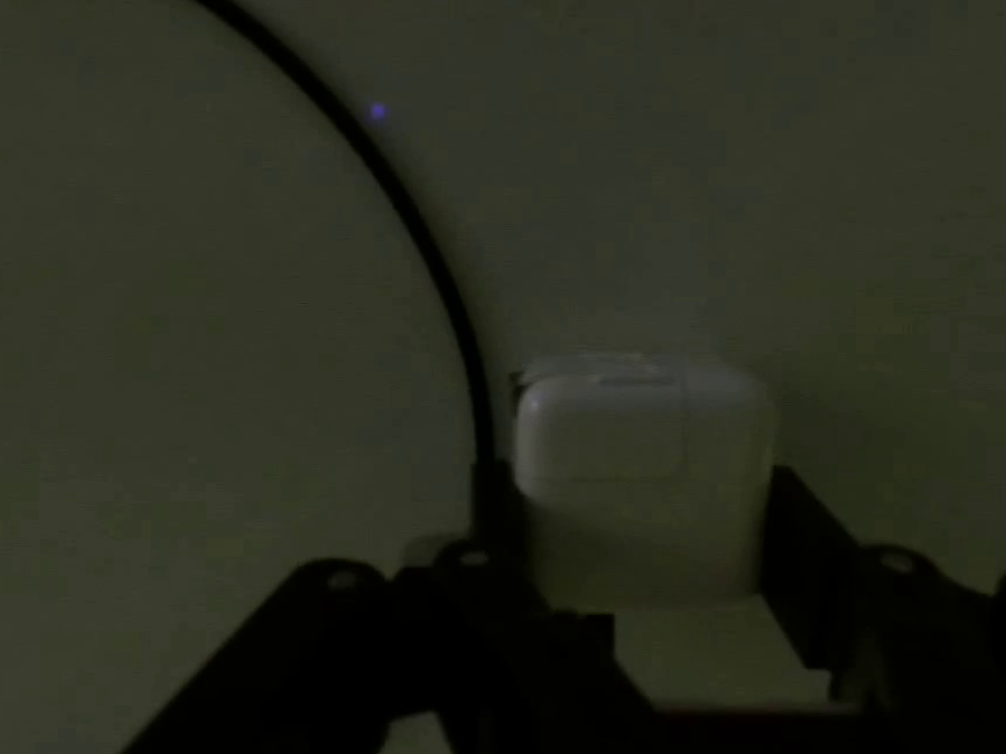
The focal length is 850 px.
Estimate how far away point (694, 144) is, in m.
0.167
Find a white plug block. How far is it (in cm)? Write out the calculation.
Pixel: (642, 427)
Edges: (516, 481), (767, 481)
Size in pixels = 767 - 516 = 251 px
Physical size ≈ 4.4 cm
Distance = focal length * physical size / size in pixels = 850 * 4.4 / 251 = 14.9 cm
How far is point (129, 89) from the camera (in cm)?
16.1
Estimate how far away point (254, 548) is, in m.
0.195
